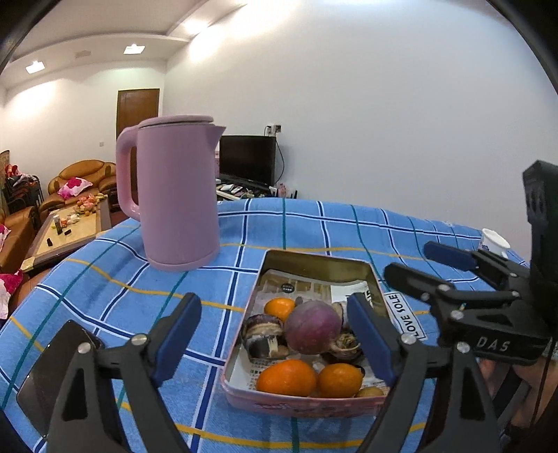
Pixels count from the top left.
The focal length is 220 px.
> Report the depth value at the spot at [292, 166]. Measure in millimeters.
Approximately 1739 millimeters.
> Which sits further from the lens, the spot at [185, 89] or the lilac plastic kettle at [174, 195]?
The more distant is the spot at [185, 89].
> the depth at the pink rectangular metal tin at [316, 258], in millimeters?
286 millimeters from the camera.
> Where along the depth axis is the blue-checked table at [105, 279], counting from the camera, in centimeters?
Roughly 23.3 centimeters.
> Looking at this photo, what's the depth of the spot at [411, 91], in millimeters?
It's 911 millimeters away.
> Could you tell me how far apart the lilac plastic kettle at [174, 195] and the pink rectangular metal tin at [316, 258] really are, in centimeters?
Somewhere around 20.9 centimeters.
